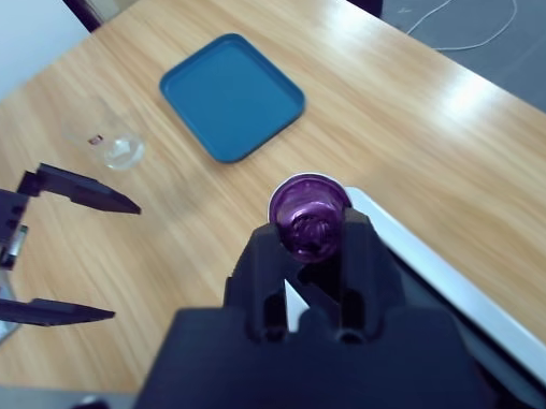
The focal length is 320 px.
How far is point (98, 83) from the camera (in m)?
0.573
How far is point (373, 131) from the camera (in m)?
0.443
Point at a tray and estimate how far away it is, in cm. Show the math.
Pixel: (232, 95)
Opposite edges: (188, 128), (273, 64)
Size in the image = sqrt((273 - 188)**2 + (128 - 64)**2) = 106 px
Physical size ~ 17.0 cm
Distance from the camera = focal length * physical size / size in the image = 320 * 17.0 / 106 = 51.3 cm
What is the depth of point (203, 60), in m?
0.547
